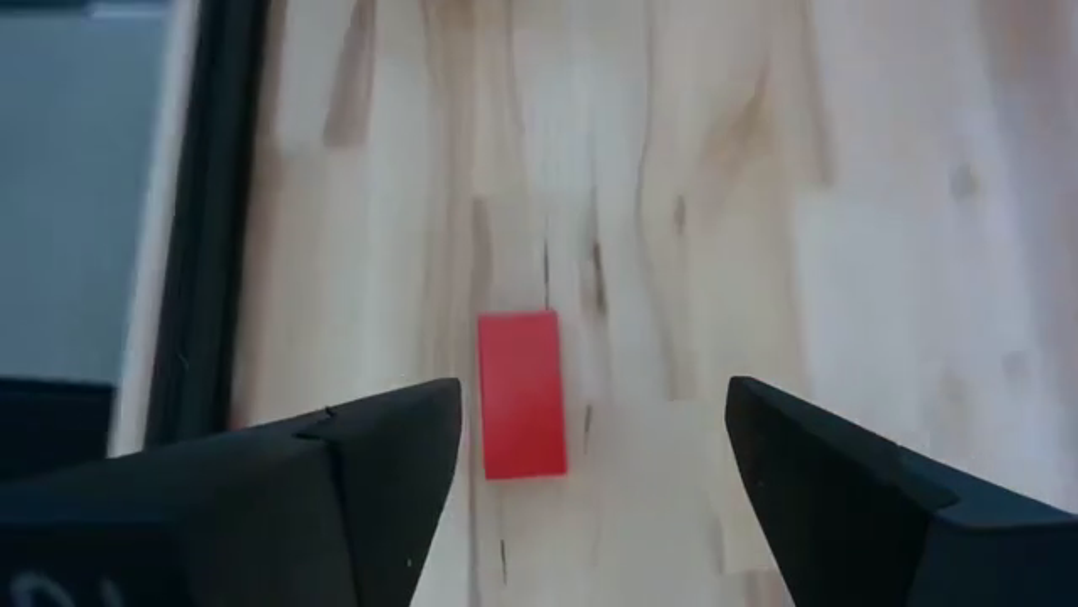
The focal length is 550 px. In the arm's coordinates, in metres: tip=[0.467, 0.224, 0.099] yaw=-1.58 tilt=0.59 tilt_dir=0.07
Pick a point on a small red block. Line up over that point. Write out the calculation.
Small red block: pixel (519, 392)
Where the gripper would land: (585, 422)
Error right in the picture ~ -0.024 m
Error up in the picture ~ 0.011 m
Picture right, in the arm's axes = (cos(yaw), sin(yaw)) = (cos(-1.58), sin(-1.58)) = (-0.009, -1.000)
Picture up, in the arm's axes = (-sin(yaw), cos(yaw)) = (1.000, -0.009)
Move = error right * picture right + error up * picture up = -0.024 * (-0.009, -1.000) + 0.011 * (1.000, -0.009) = (0.011, 0.024) m
New position = tip + move = (0.467, 0.224) + (0.011, 0.024) = (0.478, 0.248) m
Length of the move = sqrt(0.011**2 + 0.024**2) = 0.026 m
Lined up already (within 0.02 m)? 0.026 >= 0.02, so no
